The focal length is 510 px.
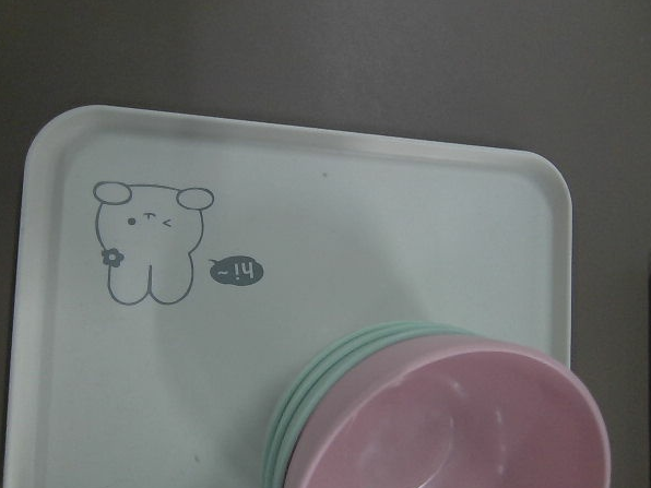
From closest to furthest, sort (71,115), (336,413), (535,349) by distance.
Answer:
(336,413) → (71,115) → (535,349)

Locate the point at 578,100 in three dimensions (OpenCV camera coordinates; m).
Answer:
(0.168, -0.095, 0.336)

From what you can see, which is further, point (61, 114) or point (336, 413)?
point (61, 114)

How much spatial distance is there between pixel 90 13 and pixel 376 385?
0.773 feet

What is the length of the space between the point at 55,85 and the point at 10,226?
7.5cm

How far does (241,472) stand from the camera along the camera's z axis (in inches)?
10.67

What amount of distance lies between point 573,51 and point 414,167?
5.63 inches

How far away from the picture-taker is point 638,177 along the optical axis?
0.345m

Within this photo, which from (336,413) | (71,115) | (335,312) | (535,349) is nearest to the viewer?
(336,413)

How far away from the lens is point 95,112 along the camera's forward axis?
0.257 meters

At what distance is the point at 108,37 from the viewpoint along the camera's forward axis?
0.266 meters

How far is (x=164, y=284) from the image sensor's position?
266 millimetres

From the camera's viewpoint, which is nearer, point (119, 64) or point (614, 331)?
point (119, 64)

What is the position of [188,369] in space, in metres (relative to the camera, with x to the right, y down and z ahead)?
(-0.072, 0.066, 0.267)

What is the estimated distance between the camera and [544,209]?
324 mm

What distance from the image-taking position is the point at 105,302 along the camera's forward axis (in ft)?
0.849

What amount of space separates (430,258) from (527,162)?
8.9 cm

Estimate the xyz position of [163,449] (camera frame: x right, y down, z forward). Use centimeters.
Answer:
(-8.4, 10.6, 26.2)

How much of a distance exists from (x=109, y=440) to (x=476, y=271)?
0.735 ft

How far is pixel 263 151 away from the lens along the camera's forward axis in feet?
0.926

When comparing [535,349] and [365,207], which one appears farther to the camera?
[535,349]

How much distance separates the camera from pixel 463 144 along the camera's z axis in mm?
310

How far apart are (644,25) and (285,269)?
306 millimetres
